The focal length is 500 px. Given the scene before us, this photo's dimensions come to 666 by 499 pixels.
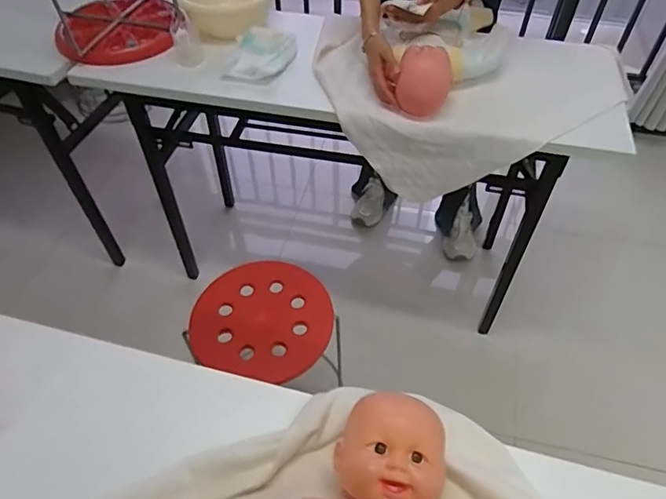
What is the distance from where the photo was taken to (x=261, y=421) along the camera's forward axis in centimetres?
66.8

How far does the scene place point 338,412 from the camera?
1.976ft

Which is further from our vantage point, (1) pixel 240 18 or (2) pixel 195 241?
(2) pixel 195 241

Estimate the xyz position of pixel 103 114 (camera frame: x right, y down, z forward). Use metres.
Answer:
(-0.634, -0.374, 1.368)

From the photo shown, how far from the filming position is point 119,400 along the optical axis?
63.3 cm

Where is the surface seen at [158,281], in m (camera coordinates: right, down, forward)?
(-0.581, 0.106, 1.647)

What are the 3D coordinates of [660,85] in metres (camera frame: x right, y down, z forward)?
(1.176, -0.587, 1.777)

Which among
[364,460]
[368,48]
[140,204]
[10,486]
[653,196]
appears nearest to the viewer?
[364,460]

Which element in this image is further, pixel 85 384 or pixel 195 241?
pixel 195 241

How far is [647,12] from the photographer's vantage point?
214.0 centimetres

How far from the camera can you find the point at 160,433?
64.6 centimetres

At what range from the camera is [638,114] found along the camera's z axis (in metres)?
1.859

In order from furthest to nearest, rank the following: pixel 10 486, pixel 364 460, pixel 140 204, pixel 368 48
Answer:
pixel 140 204, pixel 368 48, pixel 10 486, pixel 364 460

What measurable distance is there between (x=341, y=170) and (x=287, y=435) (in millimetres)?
2278

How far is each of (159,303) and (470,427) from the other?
1293 mm

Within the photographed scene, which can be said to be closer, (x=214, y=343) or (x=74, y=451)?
(x=74, y=451)

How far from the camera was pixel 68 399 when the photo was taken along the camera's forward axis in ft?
2.025

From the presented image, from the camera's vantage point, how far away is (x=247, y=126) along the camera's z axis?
3.975 ft

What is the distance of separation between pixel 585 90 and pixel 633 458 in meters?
1.171

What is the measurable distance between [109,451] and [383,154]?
72.5cm

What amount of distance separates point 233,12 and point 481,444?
1077mm

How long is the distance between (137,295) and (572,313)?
147.8 cm

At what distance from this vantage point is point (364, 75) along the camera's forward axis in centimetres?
107.2
